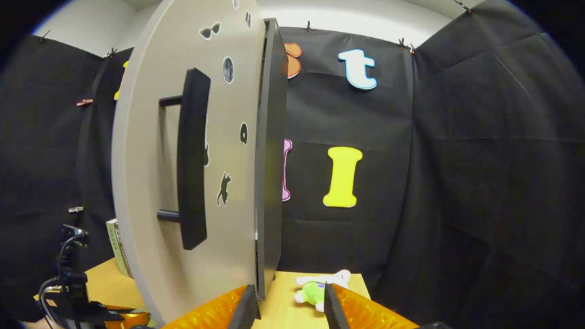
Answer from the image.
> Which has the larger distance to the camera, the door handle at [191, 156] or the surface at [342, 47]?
the surface at [342, 47]
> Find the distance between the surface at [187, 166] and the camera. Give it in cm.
12.3 centimeters
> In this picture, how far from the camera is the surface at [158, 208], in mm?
131 millimeters
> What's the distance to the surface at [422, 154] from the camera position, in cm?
90.0 centimeters
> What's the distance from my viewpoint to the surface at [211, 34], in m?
0.192 meters
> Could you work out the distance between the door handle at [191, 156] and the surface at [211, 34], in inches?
7.0 inches
